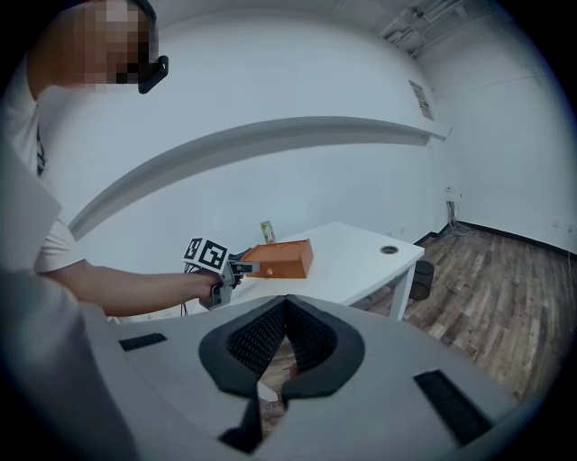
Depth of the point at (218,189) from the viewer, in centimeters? about 82.7cm
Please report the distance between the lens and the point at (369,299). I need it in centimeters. about 103.1cm
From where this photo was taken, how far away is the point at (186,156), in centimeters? about 72.8cm
